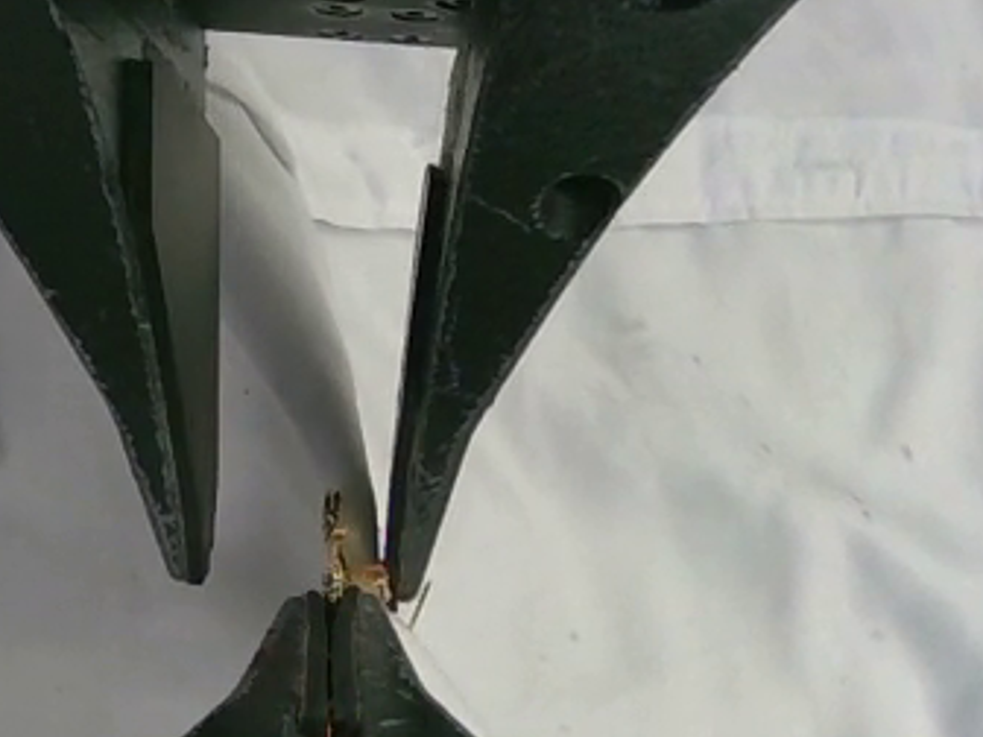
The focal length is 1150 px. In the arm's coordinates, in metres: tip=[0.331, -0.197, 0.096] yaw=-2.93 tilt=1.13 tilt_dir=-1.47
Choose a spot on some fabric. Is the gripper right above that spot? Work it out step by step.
Fabric: pixel (861, 519)
Going straight down, the gripper lands at: (238, 671)
Error right in the picture ≈ 0.153 m
Error up in the picture ≈ 0.039 m
Picture right, in the arm's axes = (cos(yaw), sin(yaw)) = (cos(-2.93), sin(-2.93)) = (-0.978, -0.210)
Picture up, in the arm's axes = (-sin(yaw), cos(yaw)) = (0.210, -0.978)
Move = error right × picture right + error up × picture up = 0.153 × (-0.978, -0.210) + 0.039 × (0.210, -0.978) = (-0.141, -0.070) m
Target = tip + move = (0.331, -0.197) + (-0.141, -0.070) = (0.190, -0.267) m
Distance to move = √((-0.141)² + (-0.070)²) = 0.157 m
Lined up (within 0.02 m)? 0.157 ≥ 0.02, so no
